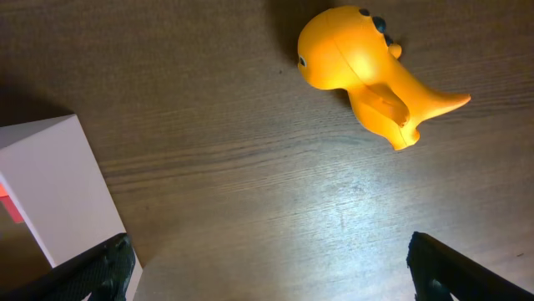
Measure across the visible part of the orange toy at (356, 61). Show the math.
True span ≈ 12.7 cm
Edge pixels: (311, 21), (424, 120)
Apparent span = √((424 − 311)² + (120 − 21)²) = 150 px
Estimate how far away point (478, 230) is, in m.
0.378
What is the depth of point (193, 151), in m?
0.271
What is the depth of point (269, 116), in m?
0.272
